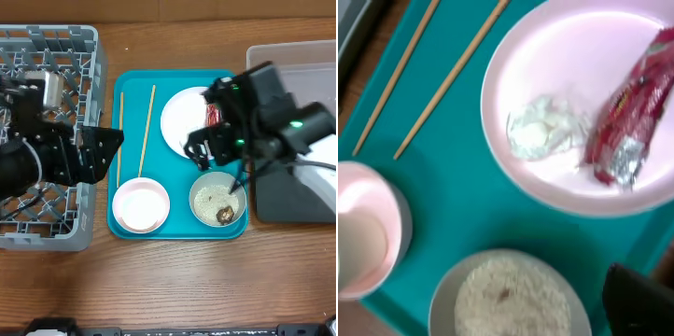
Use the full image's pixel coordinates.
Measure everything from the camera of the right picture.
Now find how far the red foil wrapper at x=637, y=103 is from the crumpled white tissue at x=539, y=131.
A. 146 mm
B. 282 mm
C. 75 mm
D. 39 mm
C.
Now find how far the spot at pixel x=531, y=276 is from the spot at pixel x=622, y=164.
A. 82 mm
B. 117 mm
B.
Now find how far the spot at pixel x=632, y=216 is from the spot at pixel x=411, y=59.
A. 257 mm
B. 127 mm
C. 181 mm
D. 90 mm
A.
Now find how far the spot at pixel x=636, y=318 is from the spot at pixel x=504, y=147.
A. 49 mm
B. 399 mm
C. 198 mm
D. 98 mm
C.
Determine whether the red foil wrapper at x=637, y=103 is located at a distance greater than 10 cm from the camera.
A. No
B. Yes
B.
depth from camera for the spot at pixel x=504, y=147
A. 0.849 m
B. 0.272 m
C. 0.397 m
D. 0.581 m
B.
